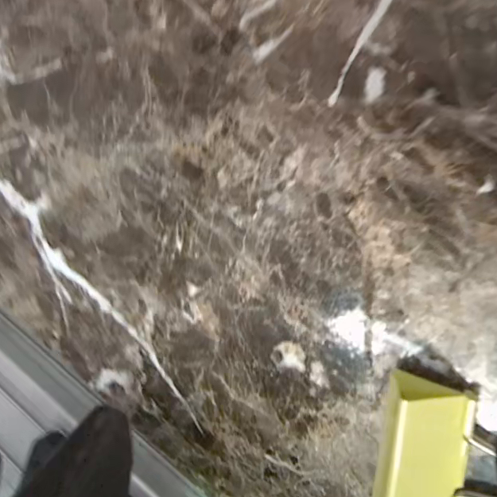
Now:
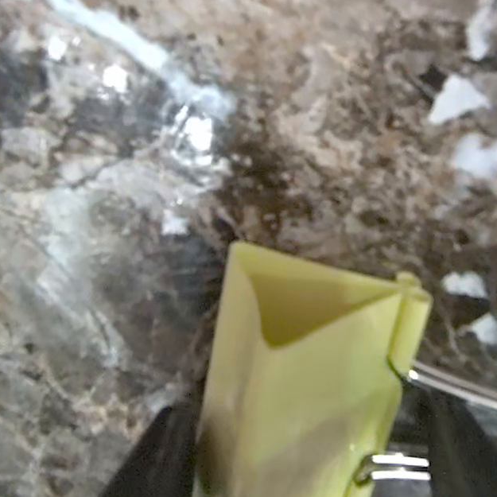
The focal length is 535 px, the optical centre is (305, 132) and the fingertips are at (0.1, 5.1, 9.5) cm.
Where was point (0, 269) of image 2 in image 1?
[357, 452]
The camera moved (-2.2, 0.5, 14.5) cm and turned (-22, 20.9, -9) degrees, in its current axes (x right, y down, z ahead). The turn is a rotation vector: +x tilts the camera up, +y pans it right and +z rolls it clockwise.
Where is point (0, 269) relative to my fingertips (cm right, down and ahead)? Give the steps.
Match in image 1: (357, 452)
Lens distortion: small
Corrected for the turn = (357, 452) rotated by (22, -20.9, 9) degrees = (131, 211)
Shift in x = 131 - 0 = 131 px
Pixels from centre = 131 - 305 = -174 px
Depth = (focal length * move right - pixels from centre * move ahead) / shift = (535 * (-2.2) - (-174) * 14.5) / 131 = (-1177 - (-2523)) / 131 = 1346 / 131 = 10.3 cm
Right of the camera ~ -5.9 cm
Down from the camera ~ 2.4 cm
From the fingertips = (right, down, depth) - fingertips = (-5.9, 2.4, 10.3) - (0.1, 5.1, 9.5) = (-6.0, -2.7, 0.8) cm
If I closed now, would that point be between the fingertips? no
